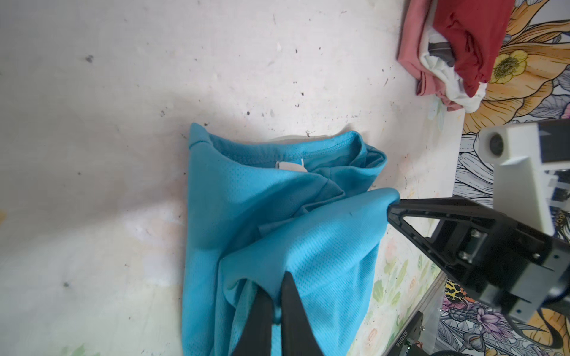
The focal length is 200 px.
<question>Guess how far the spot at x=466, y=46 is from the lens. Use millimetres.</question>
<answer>Somewhere near 241 mm.</answer>
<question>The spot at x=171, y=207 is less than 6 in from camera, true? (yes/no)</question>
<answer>Yes</answer>
